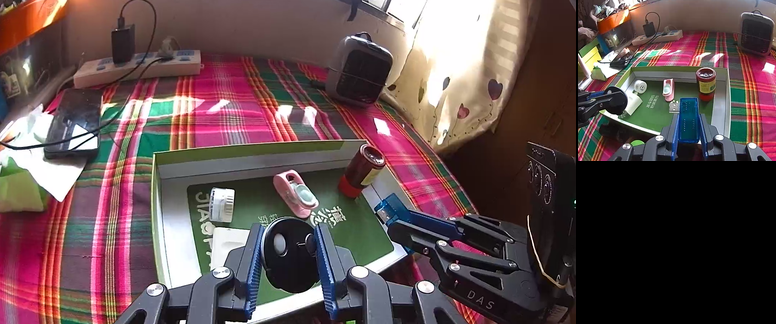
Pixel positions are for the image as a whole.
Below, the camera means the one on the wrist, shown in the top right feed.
depth reading for the blue USB dongle located at column 688, row 118	4.6in
camera range to pixel column 619, row 33	21.8in
foreground pick, pixel column 709, row 11 vs pixel column 736, row 121	pixel column 736, row 121
nearer the camera, the upright red jar located at column 705, row 83 or pixel column 675, row 38	the upright red jar located at column 705, row 83
Distance (the upright red jar located at column 705, row 83, the blue USB dongle located at column 688, row 118)	2.5in
